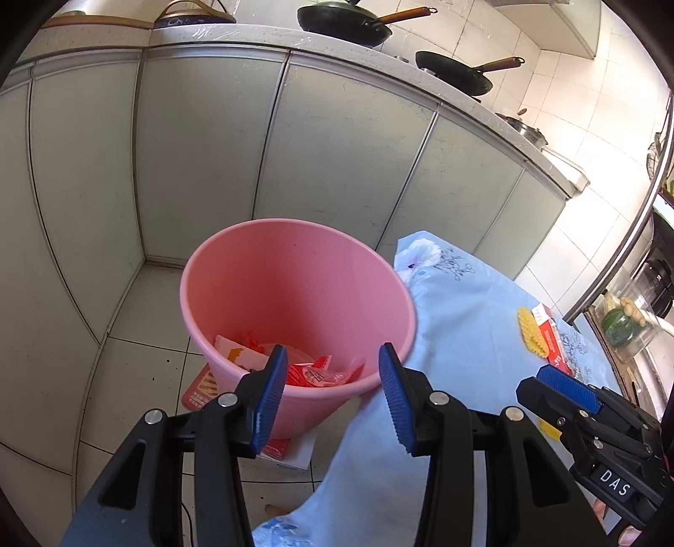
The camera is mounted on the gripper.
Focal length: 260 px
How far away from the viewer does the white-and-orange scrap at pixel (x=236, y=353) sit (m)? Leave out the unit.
0.312
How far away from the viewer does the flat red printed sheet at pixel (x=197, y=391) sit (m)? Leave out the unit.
0.336
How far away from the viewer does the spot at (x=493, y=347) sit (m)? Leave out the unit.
0.268
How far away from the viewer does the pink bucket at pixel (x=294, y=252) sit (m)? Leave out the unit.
0.332
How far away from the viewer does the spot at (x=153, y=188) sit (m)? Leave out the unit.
0.563
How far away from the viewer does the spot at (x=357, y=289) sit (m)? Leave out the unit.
0.327
